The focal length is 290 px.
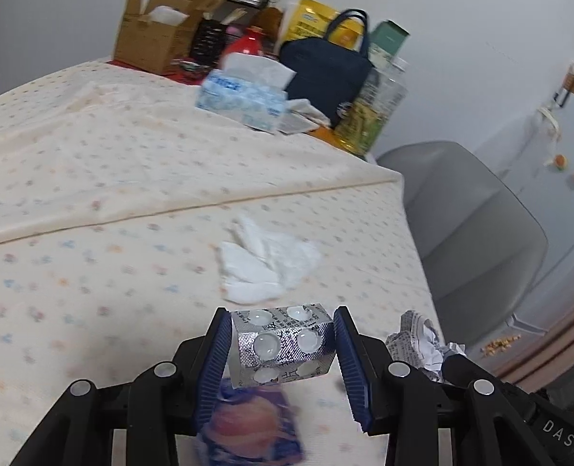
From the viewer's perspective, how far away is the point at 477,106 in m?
0.867

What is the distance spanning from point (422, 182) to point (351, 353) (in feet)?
2.127

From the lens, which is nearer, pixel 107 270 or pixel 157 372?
pixel 157 372

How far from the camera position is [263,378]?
0.113 metres

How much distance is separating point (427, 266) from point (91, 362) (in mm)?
650

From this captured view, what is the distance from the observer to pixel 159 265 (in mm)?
202

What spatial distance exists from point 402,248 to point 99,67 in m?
0.624

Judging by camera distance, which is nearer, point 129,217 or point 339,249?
point 129,217

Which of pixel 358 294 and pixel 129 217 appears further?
pixel 358 294

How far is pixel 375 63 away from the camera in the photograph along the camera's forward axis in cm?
77.1

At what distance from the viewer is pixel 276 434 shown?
13.1 cm

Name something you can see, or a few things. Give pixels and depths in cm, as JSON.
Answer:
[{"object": "floral tablecloth", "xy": [42, 203], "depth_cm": 17.7}, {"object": "silver foil blister pack", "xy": [283, 348], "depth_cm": 11.3}, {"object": "crumpled white tissue", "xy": [266, 260], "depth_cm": 23.7}, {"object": "blue-and-purple printed wrapper", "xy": [250, 437], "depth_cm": 12.5}]

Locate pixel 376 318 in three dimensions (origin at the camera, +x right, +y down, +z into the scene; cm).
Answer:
(8.5, 8.1, 26.2)

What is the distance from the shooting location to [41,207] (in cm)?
17.1

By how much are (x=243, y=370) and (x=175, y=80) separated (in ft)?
1.837

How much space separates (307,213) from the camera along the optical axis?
33.8 centimetres

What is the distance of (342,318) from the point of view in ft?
0.359

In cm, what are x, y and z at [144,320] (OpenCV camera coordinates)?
(-9.1, 5.6, 16.6)
